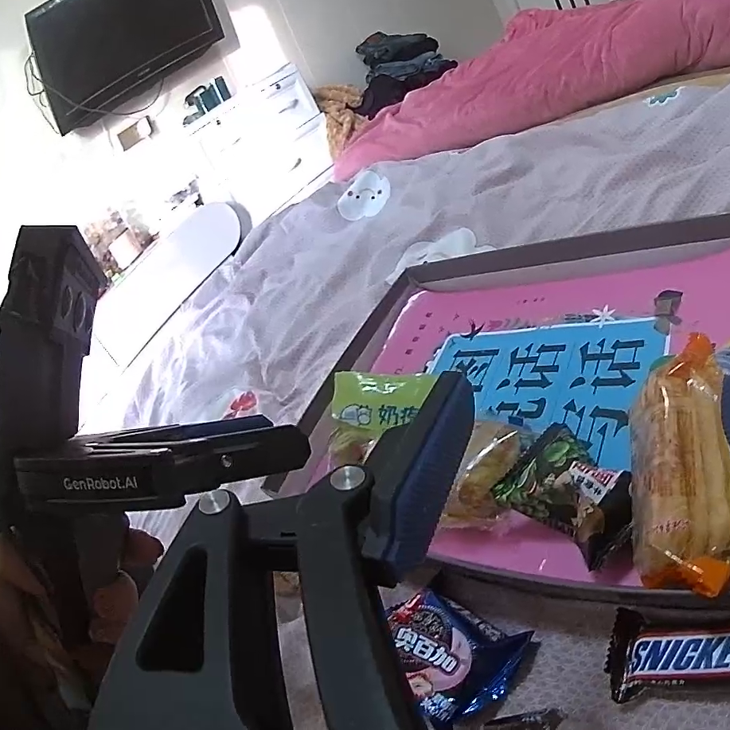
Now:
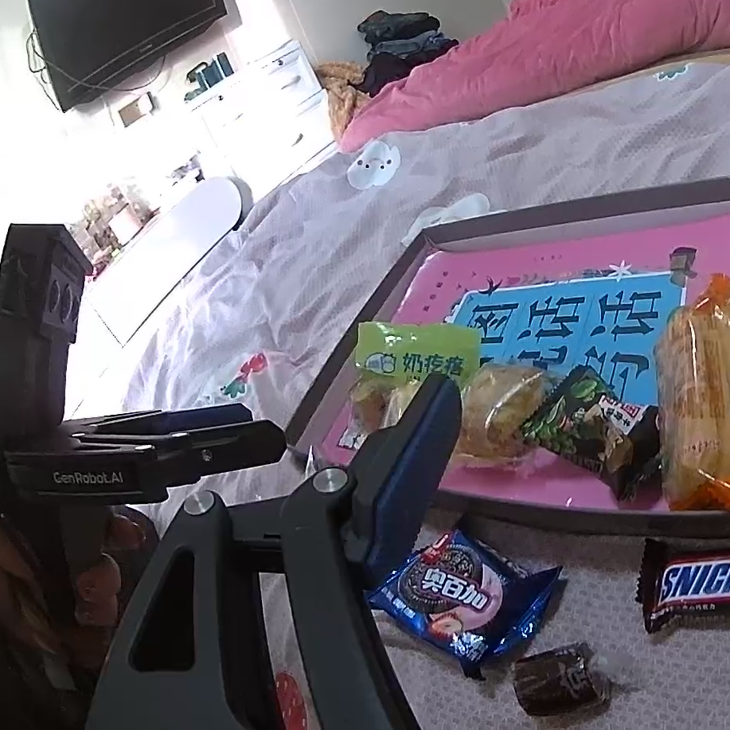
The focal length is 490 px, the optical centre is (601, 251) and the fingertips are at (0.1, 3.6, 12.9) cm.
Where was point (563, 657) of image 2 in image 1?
[530, 723]
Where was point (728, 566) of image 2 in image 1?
[699, 642]
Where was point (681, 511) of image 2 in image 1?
[651, 588]
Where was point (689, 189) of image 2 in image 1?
[676, 228]
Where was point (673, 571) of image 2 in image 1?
[643, 645]
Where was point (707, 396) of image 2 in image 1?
[678, 472]
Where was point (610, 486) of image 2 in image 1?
[582, 553]
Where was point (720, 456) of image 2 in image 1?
[689, 535]
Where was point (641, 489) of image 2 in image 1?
[611, 560]
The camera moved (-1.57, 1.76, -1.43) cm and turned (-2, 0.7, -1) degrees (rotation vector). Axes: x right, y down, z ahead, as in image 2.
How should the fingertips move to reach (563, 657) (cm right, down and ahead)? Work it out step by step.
In image 1: (530, 723)
Lens distortion: too large to triangulate
Estimated depth ≈ 13.0 cm
Right of the camera ≈ -1.4 cm
Down from the camera ≈ 14.5 cm
Offset = (right, down, depth) - fingertips = (-1.4, 14.5, 13.0) - (0.1, 3.6, 12.9) = (-1.5, 10.9, 0.1) cm
Between the fingers? no
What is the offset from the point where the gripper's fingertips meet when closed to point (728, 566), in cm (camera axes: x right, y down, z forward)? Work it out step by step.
In image 1: (699, 642)
Lens distortion: too large to triangulate
Estimated depth ≈ 14.8 cm
Right of the camera ≈ 4.6 cm
Down from the camera ≈ 11.5 cm
Offset = (right, down, depth) - fingertips = (4.6, 11.5, 14.8) - (0.1, 3.6, 12.9) = (4.5, 7.9, 1.9) cm
Between the fingers? no
